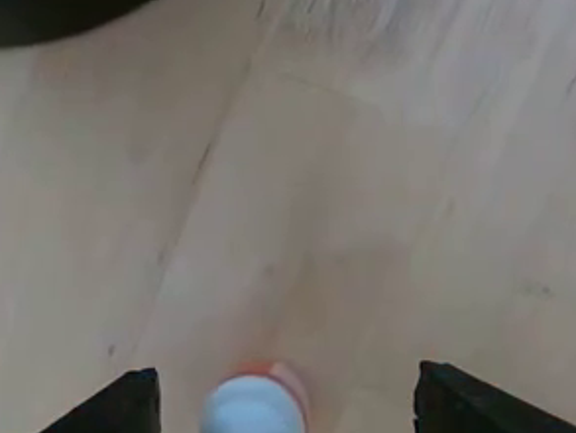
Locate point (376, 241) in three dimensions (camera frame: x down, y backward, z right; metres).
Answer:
(0.005, -0.137, 0.018)

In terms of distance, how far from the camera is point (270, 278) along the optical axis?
0.449 ft

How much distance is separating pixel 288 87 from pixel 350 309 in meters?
0.05

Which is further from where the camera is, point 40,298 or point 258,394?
point 40,298

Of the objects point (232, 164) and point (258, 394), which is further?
point (232, 164)

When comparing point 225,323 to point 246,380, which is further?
point 225,323

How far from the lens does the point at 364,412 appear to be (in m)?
0.13

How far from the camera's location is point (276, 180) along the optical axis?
0.458ft

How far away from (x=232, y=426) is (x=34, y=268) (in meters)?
0.07

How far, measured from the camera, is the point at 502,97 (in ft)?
0.46

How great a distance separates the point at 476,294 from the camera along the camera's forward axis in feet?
0.44

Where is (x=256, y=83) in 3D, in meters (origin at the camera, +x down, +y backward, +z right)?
(-0.029, -0.143, -0.007)

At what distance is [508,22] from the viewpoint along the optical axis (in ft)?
0.46

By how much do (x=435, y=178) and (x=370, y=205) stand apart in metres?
0.01

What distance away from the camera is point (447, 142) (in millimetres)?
139

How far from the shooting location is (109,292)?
138 mm

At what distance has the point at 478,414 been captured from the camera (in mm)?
84

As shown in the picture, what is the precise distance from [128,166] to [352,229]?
52mm

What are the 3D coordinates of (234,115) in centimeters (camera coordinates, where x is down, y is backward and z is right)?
(-2.2, -14.2, -1.2)

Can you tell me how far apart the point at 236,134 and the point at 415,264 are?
0.155 feet
